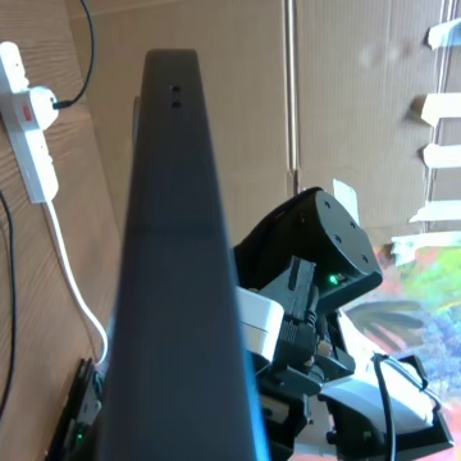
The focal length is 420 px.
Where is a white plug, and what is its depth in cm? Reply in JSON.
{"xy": [24, 103], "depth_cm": 50.5}
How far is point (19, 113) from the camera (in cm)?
51.1
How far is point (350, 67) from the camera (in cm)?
84.8
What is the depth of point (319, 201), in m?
0.247
